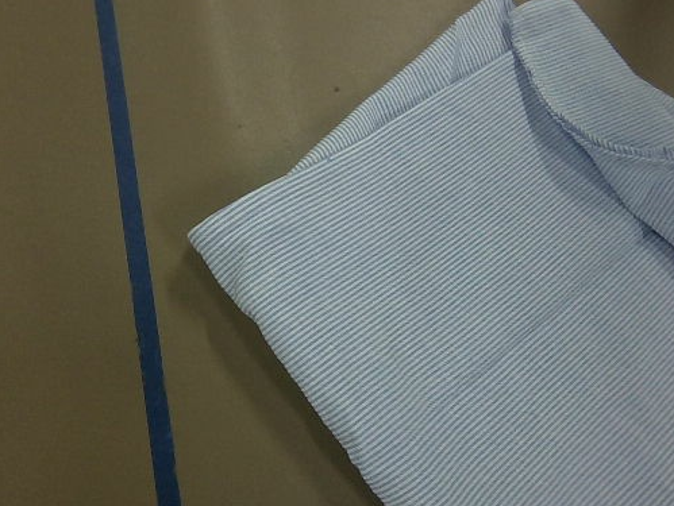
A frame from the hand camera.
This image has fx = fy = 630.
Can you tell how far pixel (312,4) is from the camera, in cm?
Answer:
36.5 cm
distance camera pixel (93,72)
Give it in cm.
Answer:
32.9 cm
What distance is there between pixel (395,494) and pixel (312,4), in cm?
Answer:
26.9 cm
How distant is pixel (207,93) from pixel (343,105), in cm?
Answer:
7.5 cm
